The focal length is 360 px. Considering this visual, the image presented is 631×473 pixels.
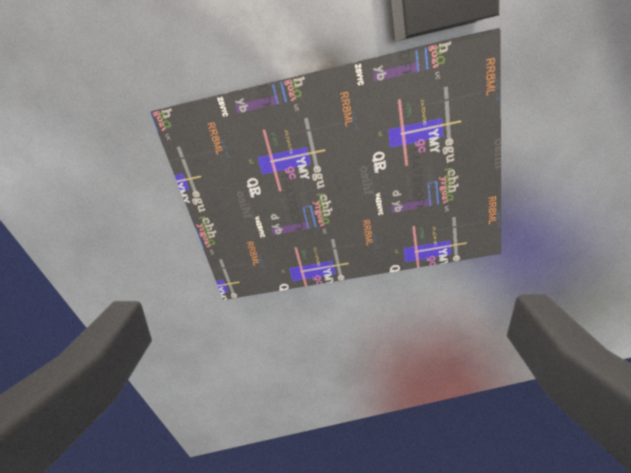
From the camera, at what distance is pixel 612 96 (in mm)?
208

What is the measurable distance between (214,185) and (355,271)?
4.01 inches

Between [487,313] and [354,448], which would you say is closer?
[487,313]

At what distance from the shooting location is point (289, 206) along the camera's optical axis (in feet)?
0.71

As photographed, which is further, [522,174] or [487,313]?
[487,313]

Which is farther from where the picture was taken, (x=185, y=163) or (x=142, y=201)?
(x=142, y=201)

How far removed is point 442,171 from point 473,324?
140mm

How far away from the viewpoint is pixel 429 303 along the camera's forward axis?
273mm

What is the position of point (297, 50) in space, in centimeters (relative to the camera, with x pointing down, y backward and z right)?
(-10.5, -20.3, -1.0)

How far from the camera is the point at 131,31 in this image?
20.2cm

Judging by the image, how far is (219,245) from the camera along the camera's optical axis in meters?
0.23

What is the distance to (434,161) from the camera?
20.1 cm

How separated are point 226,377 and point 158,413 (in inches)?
3.30

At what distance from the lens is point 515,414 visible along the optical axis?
1.32 m

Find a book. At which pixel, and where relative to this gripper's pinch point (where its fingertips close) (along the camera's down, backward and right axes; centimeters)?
(345, 168), offset (-6.3, -9.9, 1.4)

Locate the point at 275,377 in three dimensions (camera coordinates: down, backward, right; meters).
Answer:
(0.122, -0.311, -0.034)

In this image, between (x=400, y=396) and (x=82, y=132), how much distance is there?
0.31 metres

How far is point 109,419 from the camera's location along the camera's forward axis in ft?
4.63
